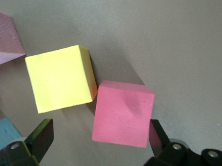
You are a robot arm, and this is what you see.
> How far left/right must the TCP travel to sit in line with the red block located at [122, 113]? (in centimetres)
2.2 cm right
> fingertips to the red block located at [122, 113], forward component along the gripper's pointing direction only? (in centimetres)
0.9 cm
